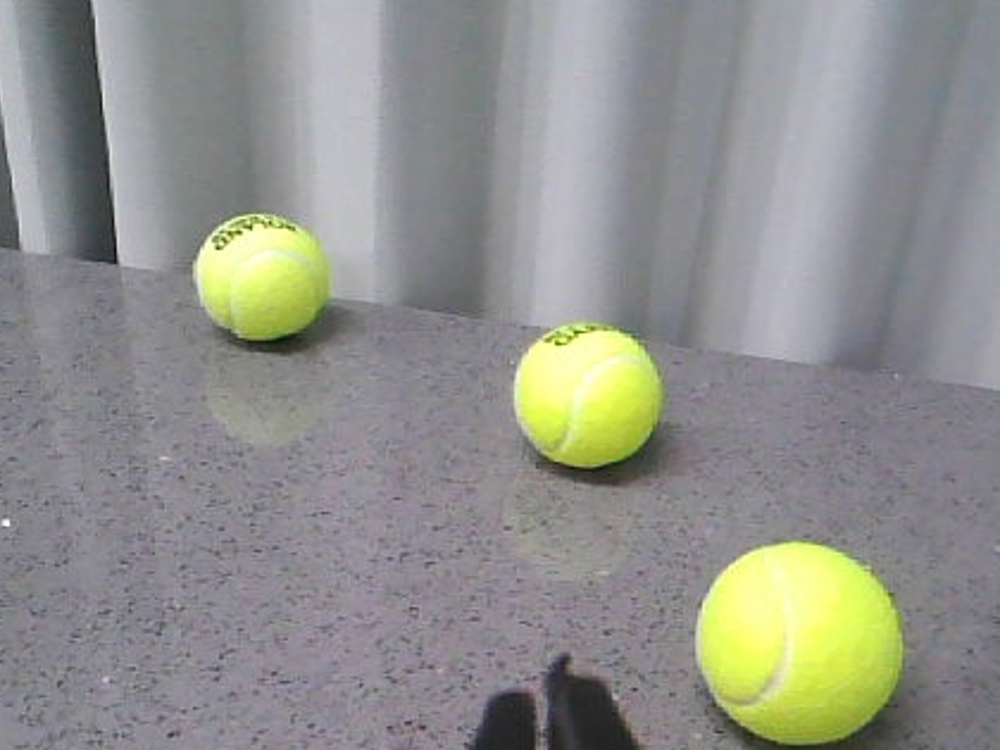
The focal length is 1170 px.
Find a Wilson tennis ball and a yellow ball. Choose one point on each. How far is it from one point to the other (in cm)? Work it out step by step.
Wilson tennis ball: pixel (258, 270), depth ~ 59.9 cm
Yellow ball: pixel (798, 634), depth ~ 36.9 cm
Difference in the image plane ~ 26.8 cm
Depth difference = 59.9 - 36.9 = 23.0 cm
Straight-line distance = sqrt(difference in the image plane**2 + depth difference**2) = sqrt(26.8**2 + 23.0**2) = 35.3 cm
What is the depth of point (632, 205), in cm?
65.3
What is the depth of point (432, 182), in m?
0.673
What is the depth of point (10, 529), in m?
0.475
